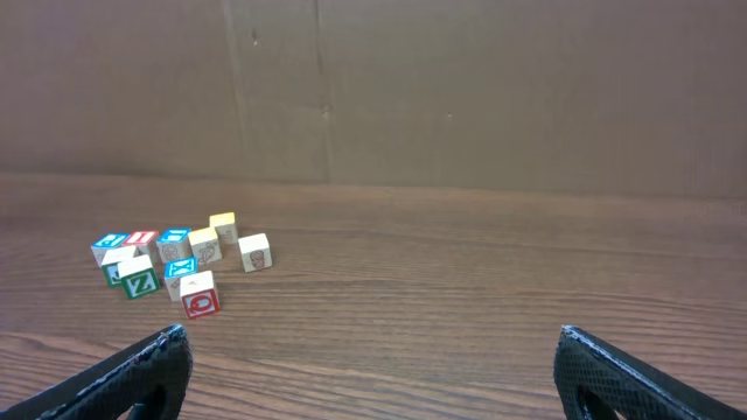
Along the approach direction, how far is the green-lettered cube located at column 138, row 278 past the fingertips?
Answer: 24.8 cm
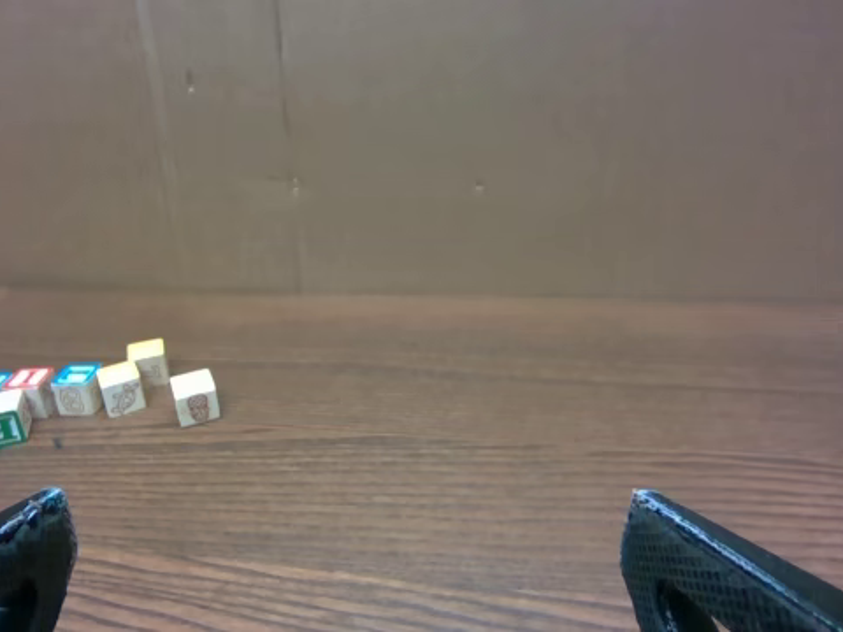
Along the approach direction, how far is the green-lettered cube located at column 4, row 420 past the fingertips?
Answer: 27.2 cm
